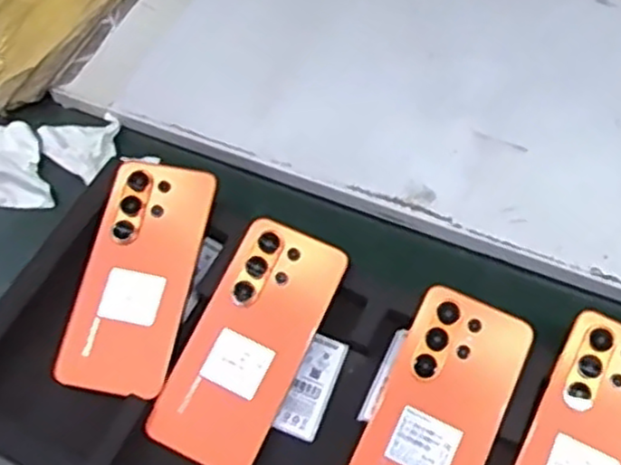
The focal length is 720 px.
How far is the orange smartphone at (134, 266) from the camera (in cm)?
52.1
